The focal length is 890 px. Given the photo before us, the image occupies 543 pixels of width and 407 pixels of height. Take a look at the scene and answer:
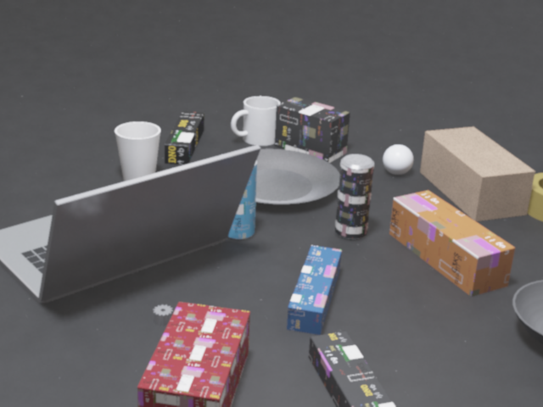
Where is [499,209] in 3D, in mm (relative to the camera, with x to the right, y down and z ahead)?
(393, 11, 1537)

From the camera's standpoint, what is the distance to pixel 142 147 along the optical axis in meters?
1.560

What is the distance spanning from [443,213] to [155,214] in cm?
46.1

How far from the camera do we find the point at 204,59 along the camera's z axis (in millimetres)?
2277

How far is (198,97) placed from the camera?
2.023 meters

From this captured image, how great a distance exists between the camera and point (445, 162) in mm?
1606

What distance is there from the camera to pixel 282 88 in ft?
6.899

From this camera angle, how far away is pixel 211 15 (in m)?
2.662

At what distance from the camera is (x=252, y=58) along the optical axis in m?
2.305

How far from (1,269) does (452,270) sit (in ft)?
2.233

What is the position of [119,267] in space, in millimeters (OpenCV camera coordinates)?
(-224, 94, 1298)

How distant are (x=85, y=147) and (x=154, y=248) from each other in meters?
0.504

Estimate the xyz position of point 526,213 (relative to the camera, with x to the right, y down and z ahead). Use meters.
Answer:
(0.446, 0.017, 1.560)

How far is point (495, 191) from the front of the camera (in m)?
1.516

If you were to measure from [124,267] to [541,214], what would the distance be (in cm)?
72.8

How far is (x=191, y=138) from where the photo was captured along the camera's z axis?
1704 millimetres

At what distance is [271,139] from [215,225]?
456 mm

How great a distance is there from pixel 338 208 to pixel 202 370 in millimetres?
495
